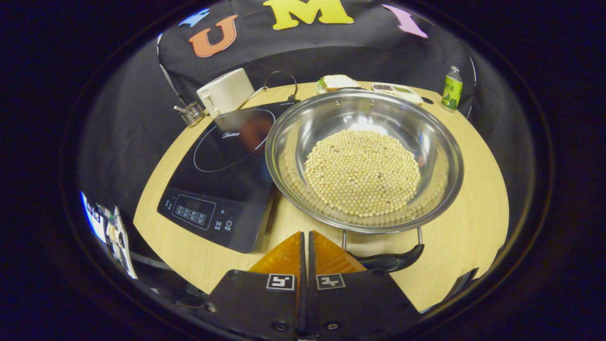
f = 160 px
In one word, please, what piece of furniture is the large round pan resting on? Table
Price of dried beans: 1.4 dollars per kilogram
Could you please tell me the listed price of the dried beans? The listed price is 1.4 dollars per kilogram.
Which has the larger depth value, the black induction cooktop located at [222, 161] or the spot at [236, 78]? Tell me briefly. It's the spot at [236, 78].
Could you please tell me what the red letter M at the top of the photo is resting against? The M is yellow, against dark fabric.
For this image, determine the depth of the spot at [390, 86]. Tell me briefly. 38.9 cm from the camera.
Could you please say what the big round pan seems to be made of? It seems to be made of shiny stainless steel.
